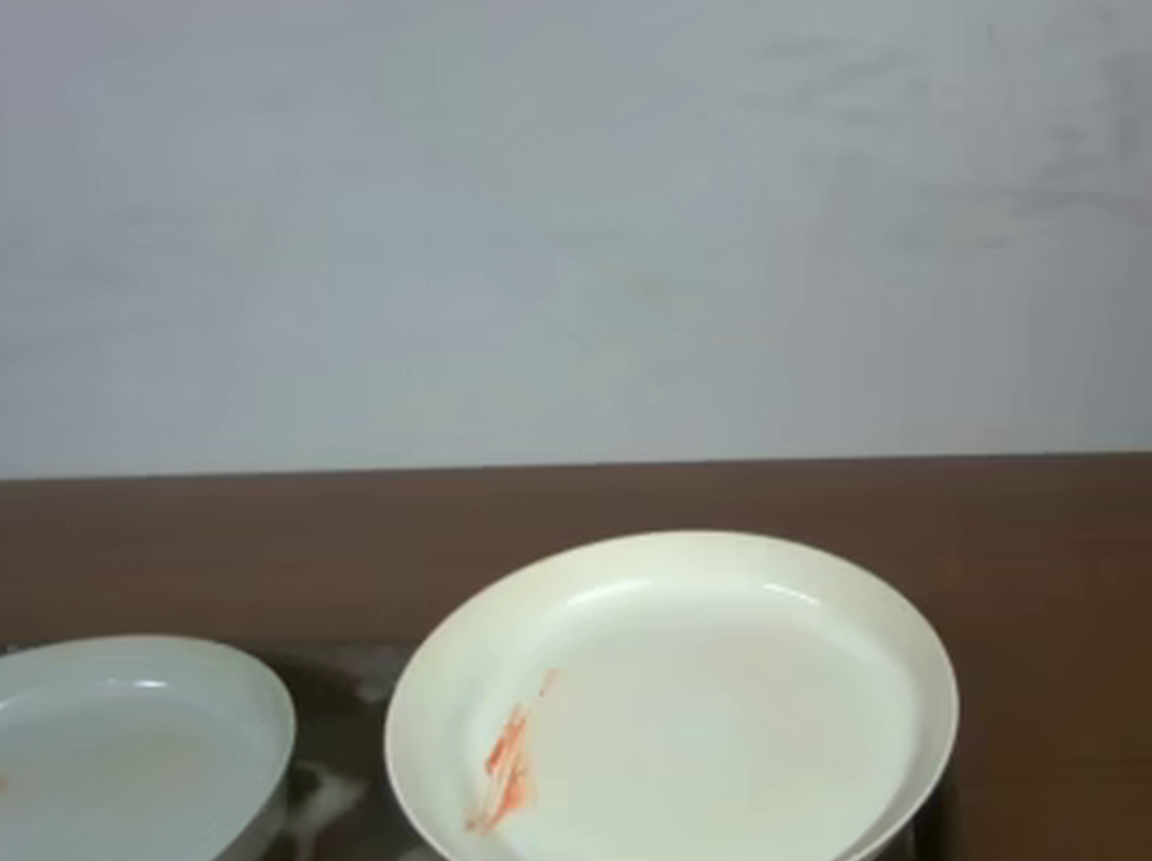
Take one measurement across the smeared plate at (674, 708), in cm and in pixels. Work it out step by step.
Actual size: about 17.8 cm
Edge pixels: (403, 678), (933, 780)
Size in pixels = sqrt((933 - 403)^2 + (780 - 678)^2) = 540 px
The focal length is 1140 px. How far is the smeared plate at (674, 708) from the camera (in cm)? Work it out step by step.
Distance = focal length * actual size / size in pixels = 1140 * 17.8 / 540 = 37.6 cm
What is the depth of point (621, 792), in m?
0.370
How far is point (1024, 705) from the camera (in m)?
0.411
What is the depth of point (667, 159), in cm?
54.6
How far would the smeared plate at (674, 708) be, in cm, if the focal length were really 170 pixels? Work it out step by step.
Distance = focal length * actual size / size in pixels = 170 * 17.8 / 540 = 5.6 cm
